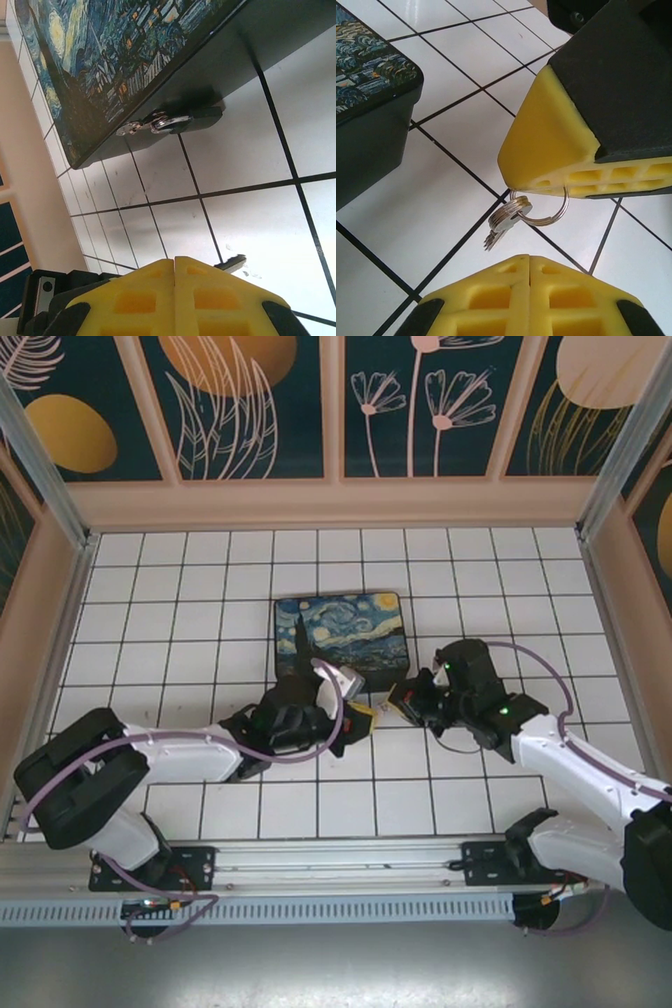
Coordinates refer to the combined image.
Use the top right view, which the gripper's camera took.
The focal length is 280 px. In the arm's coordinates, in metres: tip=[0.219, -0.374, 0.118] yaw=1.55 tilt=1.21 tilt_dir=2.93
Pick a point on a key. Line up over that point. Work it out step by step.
Key: pixel (505, 225)
Going straight down, the gripper lands at: (447, 328)
Error right in the picture ≈ -0.010 m (as if seen from straight overhead; perspective puts the point's pixel right of the landing spot)
Error up in the picture ≈ 0.013 m
Picture right, in the arm's axes = (cos(yaw), sin(yaw)) = (cos(1.55), sin(1.55)) = (0.021, 1.000)
Picture up, in the arm's axes = (-sin(yaw), cos(yaw)) = (-1.000, 0.021)
Move = error right * picture right + error up * picture up = -0.010 * (0.021, 1.000) + 0.013 * (-1.000, 0.021) = (-0.013, -0.010) m
New position = tip + move = (0.219, -0.374) + (-0.013, -0.010) = (0.206, -0.384) m
Distance to move = sqrt((-0.013)^2 + (-0.010)^2) = 0.016 m
Already lined up (within 0.02 m)? 0.016 < 0.02, so yes
